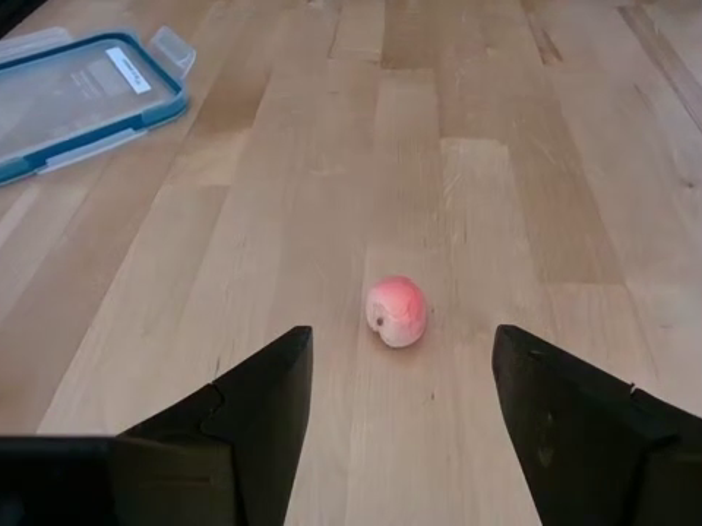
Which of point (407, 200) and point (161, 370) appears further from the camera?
point (407, 200)

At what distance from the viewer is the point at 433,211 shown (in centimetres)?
29.2

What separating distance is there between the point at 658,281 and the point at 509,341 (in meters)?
0.206

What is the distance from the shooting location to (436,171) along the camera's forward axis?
1.043 feet

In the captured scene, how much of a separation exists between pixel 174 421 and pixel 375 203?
0.245 meters

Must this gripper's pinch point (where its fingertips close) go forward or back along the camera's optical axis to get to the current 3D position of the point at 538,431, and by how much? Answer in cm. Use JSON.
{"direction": "back", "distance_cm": 2.8}

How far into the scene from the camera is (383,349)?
0.754ft

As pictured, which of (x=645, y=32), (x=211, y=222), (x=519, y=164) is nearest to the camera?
(x=211, y=222)

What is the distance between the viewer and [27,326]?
0.802ft

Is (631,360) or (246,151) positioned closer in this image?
(631,360)

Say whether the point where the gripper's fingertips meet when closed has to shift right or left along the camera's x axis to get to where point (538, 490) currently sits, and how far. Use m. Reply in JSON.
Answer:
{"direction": "right", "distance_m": 0.022}

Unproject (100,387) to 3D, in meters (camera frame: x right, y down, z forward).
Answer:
(-0.118, 0.059, 0.221)

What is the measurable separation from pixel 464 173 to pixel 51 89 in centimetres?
34.3

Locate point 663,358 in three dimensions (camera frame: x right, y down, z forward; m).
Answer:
(0.148, 0.045, 0.221)

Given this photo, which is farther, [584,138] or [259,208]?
[584,138]

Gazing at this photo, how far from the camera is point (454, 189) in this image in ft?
1.001

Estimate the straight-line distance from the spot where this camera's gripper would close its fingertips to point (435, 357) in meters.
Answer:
0.123

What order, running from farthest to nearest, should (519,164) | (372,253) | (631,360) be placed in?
(519,164), (372,253), (631,360)

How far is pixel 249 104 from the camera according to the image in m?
0.378

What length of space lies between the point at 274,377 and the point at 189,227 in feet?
0.760

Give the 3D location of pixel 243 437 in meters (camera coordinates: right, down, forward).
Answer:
(-0.015, 0.024, 0.064)

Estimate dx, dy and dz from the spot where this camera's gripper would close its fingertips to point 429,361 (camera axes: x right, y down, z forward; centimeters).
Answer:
(2.6, 2.7, 11.6)

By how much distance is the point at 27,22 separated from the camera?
494 millimetres

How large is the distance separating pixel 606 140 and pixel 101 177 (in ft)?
1.159

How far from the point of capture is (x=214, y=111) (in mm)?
373

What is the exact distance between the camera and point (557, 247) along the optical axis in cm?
27.0

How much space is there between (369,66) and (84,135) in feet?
0.768
